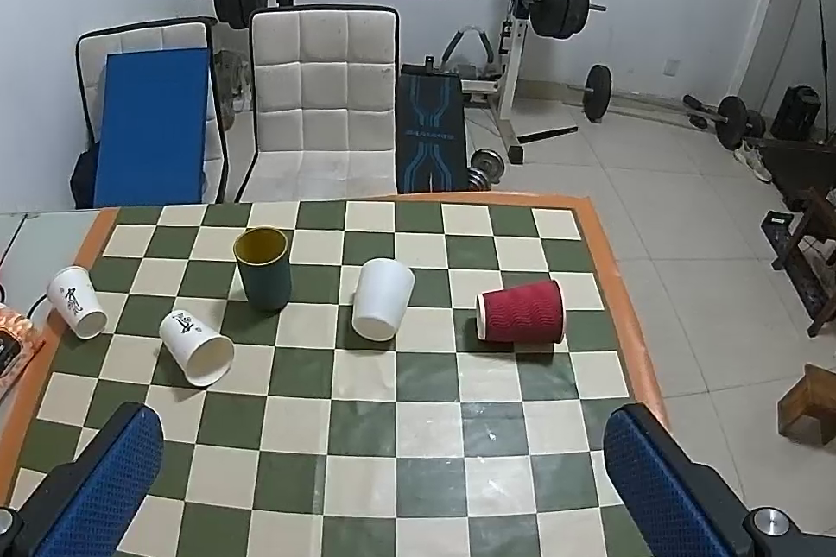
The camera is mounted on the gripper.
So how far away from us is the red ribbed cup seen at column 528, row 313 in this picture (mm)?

653 millimetres

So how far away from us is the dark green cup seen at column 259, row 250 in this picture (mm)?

698 millimetres

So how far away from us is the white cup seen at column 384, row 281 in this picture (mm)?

684 millimetres

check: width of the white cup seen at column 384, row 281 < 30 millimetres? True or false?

false

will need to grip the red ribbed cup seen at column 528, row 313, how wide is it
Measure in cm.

7.1 centimetres

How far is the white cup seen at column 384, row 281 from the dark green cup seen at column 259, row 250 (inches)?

6.8 inches

